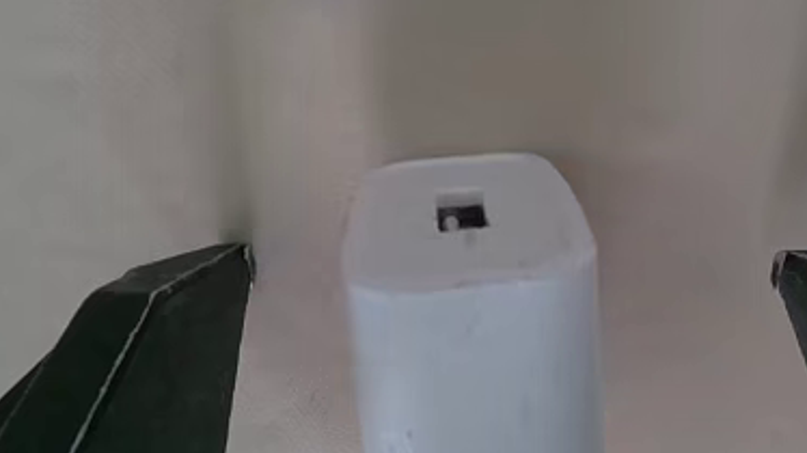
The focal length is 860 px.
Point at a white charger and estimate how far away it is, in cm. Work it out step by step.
Pixel: (471, 264)
Opposite edges: (362, 429), (601, 411)
Size in the image = sqrt((601 - 362)**2 + (429 - 411)**2) = 240 px
Physical size ~ 2.3 cm
Distance = focal length * physical size / size in the image = 860 * 2.3 / 240 = 8.2 cm
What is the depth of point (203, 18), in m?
0.097
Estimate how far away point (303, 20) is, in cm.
9.8
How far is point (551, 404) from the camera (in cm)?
8.0
